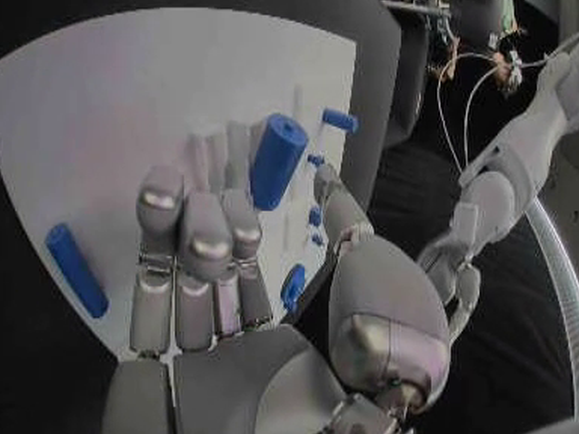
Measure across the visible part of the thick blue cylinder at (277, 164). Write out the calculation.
Physical size ≈ 3.4 cm
Opposite edges: (254, 156), (295, 171)
Size in pixels = √((295 − 254)² + (171 − 156)²) = 44 px
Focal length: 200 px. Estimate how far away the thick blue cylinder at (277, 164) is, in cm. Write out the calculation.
Depth = focal length × physical size / size in pixels = 200 × 3.4 / 44 = 15.5 cm
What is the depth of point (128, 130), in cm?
9.2
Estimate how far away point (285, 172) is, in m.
0.158
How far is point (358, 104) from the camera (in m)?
0.338
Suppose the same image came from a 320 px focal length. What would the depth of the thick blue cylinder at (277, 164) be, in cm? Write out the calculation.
Depth = focal length × physical size / size in pixels = 320 × 3.4 / 44 = 24.7 cm
